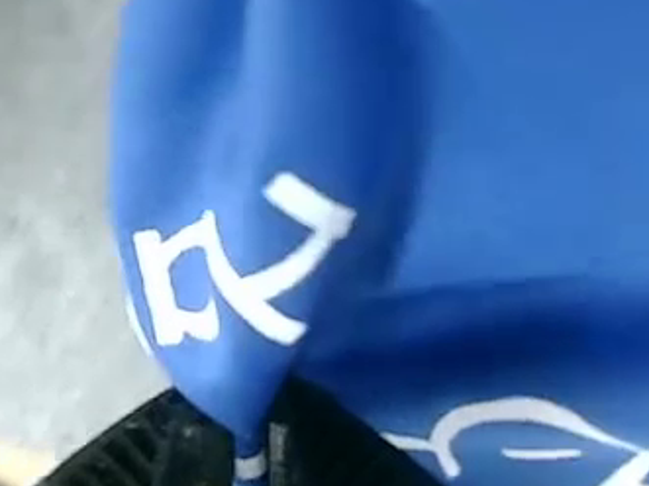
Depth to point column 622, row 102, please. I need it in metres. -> 0.109
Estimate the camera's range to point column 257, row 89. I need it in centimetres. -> 11.3
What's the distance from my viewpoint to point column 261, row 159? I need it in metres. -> 0.117
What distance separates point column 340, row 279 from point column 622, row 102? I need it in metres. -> 0.045
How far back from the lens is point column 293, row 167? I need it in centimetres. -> 11.7
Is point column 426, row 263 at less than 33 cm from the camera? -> Yes
